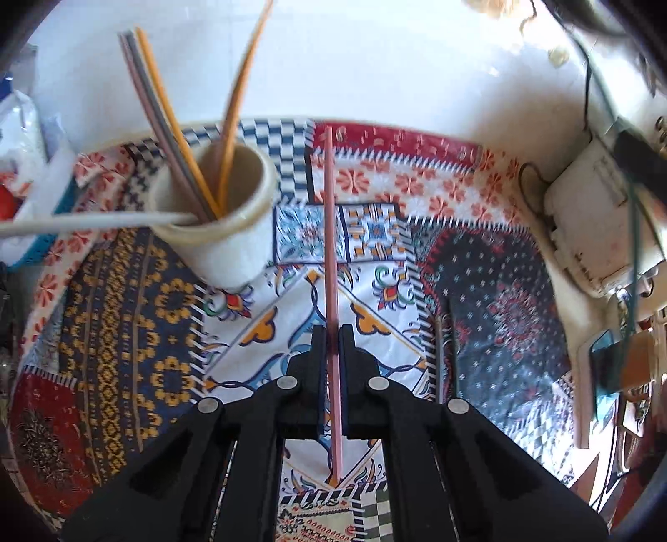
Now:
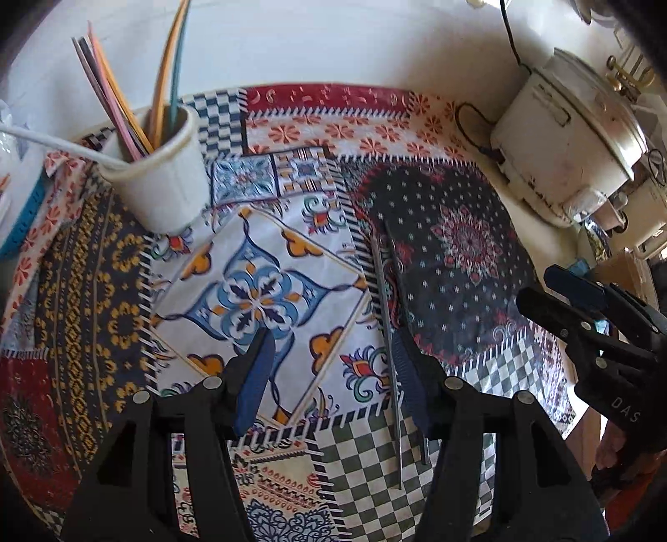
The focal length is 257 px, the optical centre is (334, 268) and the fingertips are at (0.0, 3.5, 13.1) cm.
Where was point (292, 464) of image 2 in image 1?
[334, 518]
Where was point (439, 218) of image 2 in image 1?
[495, 295]
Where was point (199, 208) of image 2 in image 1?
[261, 265]
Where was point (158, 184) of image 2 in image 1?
[225, 249]
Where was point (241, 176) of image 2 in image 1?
[308, 230]
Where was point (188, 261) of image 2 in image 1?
[249, 326]
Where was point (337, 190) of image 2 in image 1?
[407, 260]
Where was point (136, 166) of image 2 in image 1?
[201, 230]
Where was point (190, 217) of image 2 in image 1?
[251, 275]
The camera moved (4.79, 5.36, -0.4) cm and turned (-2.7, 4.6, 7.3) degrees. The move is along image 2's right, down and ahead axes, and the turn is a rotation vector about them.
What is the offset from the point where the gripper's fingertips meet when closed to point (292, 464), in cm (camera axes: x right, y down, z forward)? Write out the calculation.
Same point in image 1: (334, 518)
Lens distortion: too large to triangulate
Depth by eye ≈ 15.1 cm
Right of the camera ≈ -3.2 cm
Down from the camera ≈ 15.0 cm
From the fingertips = (right, down, depth) - fingertips = (-3.2, 15.0, 15.1) - (0.0, 3.5, 13.1) = (-3.2, 11.5, 2.0) cm
Between the fingers? no
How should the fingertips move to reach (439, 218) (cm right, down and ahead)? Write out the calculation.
Same point in image 1: (495, 295)
Lens distortion: too large to triangulate
Depth by eye ≈ 27.6 cm
Right of the camera ≈ 12.2 cm
Down from the camera ≈ -5.8 cm
From the fingertips = (right, down, depth) - fingertips = (12.2, -5.8, 27.6) - (0.0, 3.5, 13.1) = (12.2, -9.3, 14.5) cm
Between the fingers? no
